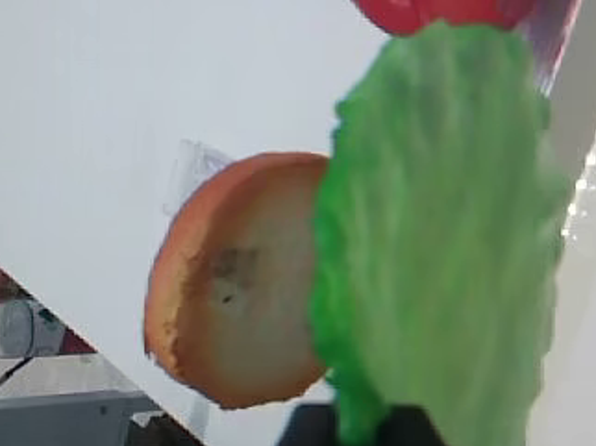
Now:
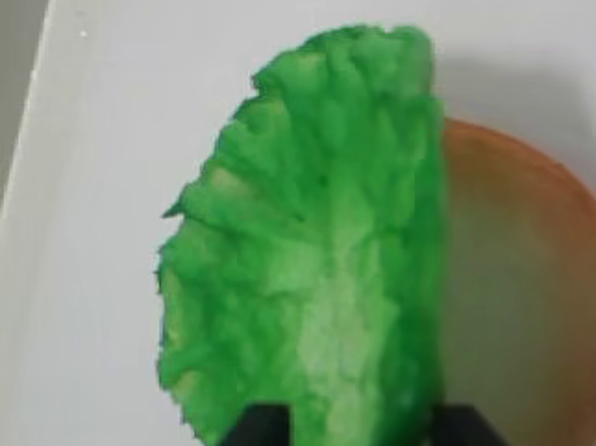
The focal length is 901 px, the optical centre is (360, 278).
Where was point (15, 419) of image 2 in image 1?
[559, 394]
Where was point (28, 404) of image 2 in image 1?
[573, 383]
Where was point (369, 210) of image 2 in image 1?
out of view
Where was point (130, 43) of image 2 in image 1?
out of view
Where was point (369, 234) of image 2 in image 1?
out of view
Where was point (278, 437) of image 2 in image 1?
on the gripper
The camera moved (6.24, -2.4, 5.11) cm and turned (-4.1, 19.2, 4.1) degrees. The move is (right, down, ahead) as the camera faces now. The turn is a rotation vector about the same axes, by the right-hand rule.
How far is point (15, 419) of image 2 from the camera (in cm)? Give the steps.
Match in image 1: (559, 394)
Lens distortion: small
Without the rotation = (559, 394) rotated by (4.1, -19.2, -4.1) degrees = (259, 324)
Disparity in x = 259 - 15 = 244 px
Pixels from centre = 259 - 360 = -101 px
Depth = (focal length * move right - pixels from centre * move ahead) / disparity = (901 * 6.24 - (-101) * 5.11) / 244 = (5622.24 - (-516.11)) / 244 = 6138.35 / 244 = 25.2 cm
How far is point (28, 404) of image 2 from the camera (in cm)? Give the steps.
Match in image 1: (573, 383)
Lens distortion: small
Without the rotation = (573, 383) rotated by (4.1, -19.2, -4.1) degrees = (271, 312)
Disparity in x = 271 - 28 = 243 px
Pixels from centre = 271 - 360 = -89 px
Depth = (focal length * move right - pixels from centre * move ahead) / disparity = (901 * 6.24 - (-89) * 5.11) / 243 = (5622.24 - (-454.79)) / 243 = 6077.03 / 243 = 25.0 cm
